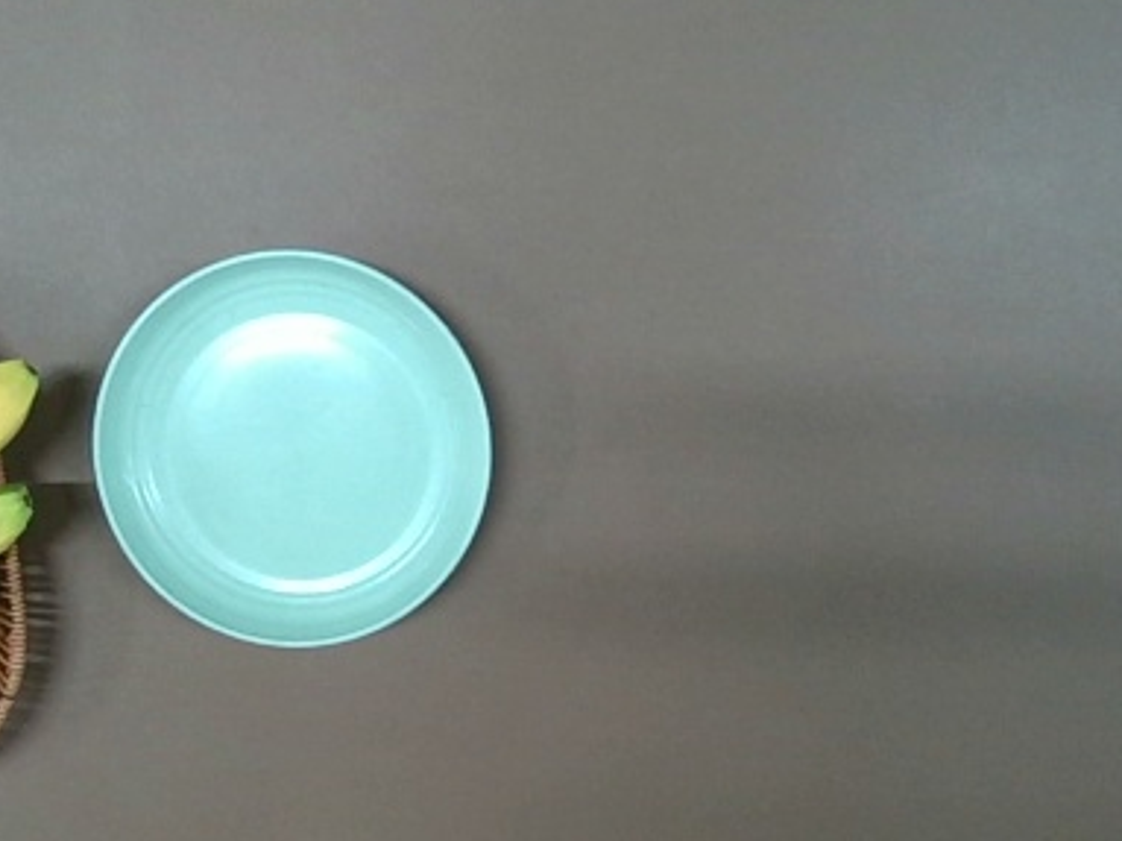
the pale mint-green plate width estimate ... 197 mm
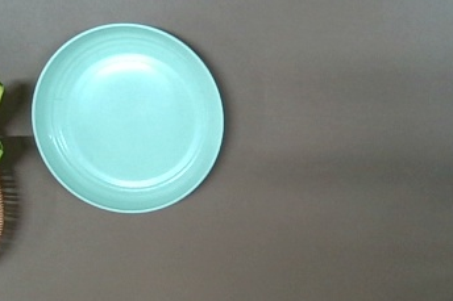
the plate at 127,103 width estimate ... 198 mm
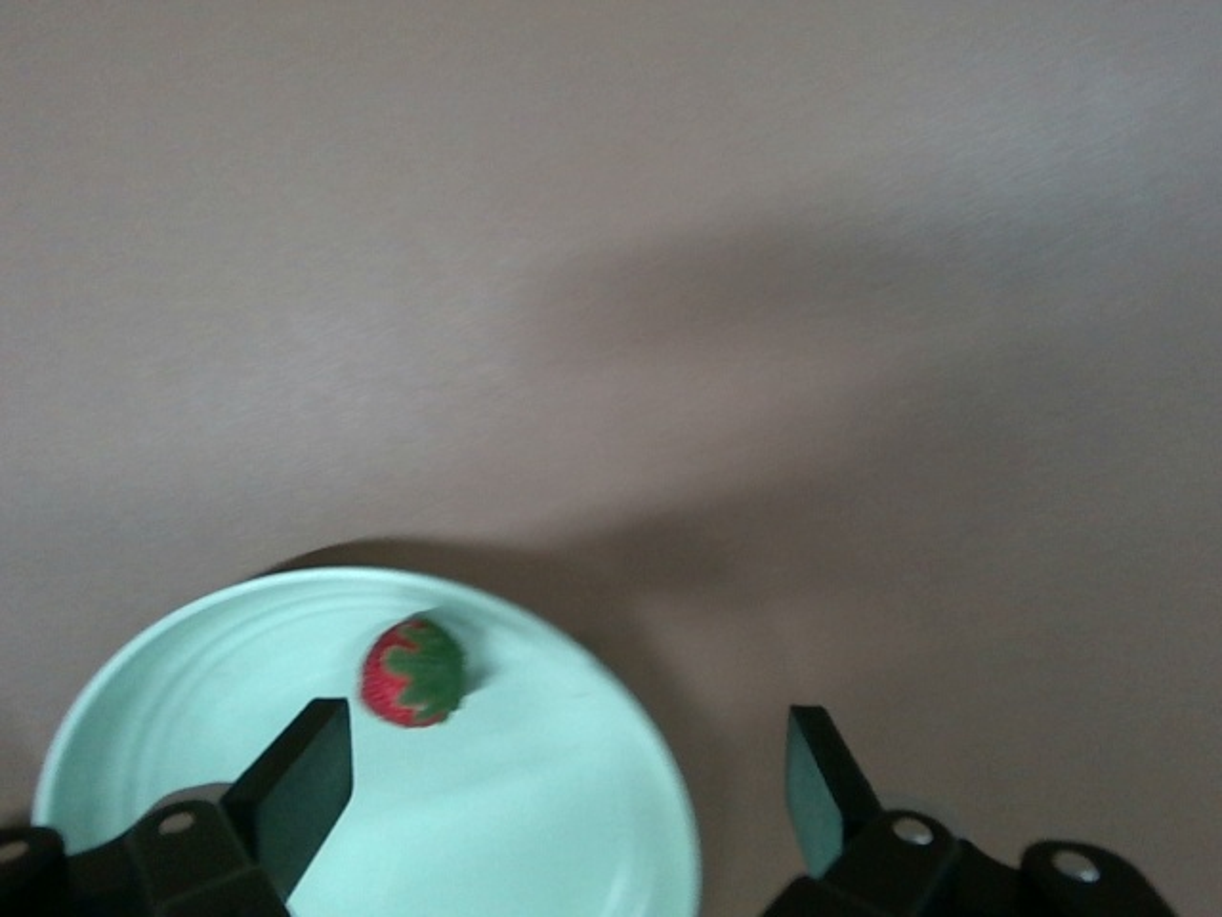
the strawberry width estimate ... 28 mm
